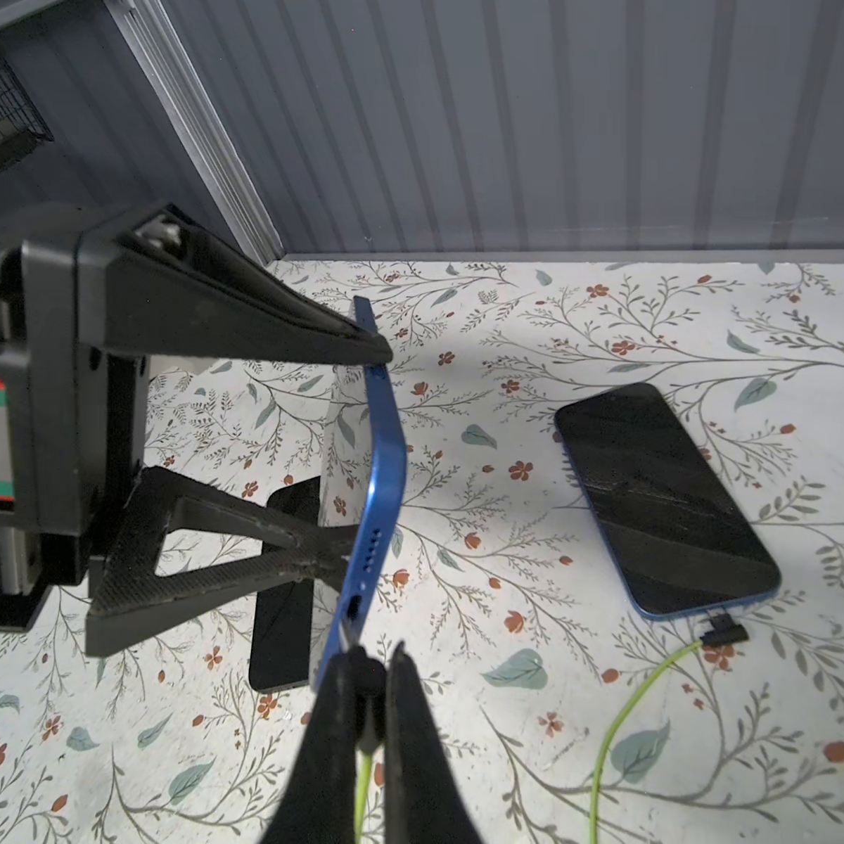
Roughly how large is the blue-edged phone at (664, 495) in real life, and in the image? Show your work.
Physical size ≈ 14.8 cm
Opposite edges: (616, 389), (716, 608)
Size in the image = √((716 - 616)² + (608 - 389)²) = 241 px
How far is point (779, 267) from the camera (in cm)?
37.4
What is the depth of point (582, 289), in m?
0.441
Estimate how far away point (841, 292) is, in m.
0.338
